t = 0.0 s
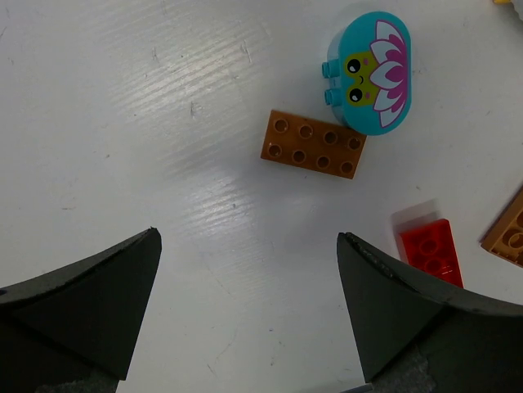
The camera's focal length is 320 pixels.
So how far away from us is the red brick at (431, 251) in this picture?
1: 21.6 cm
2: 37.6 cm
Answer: 1
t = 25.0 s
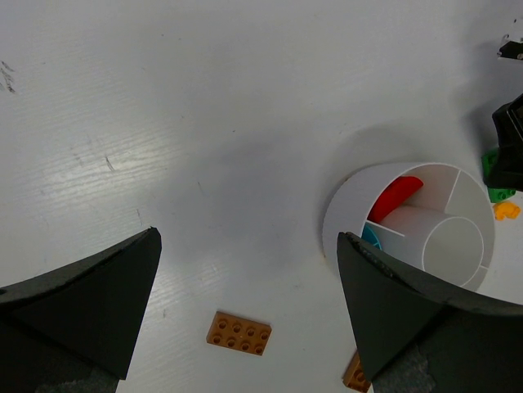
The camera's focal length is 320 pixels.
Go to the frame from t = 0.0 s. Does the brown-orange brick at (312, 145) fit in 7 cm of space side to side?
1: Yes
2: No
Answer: 1
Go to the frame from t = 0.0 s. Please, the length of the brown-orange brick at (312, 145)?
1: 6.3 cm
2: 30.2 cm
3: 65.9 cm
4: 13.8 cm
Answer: 1
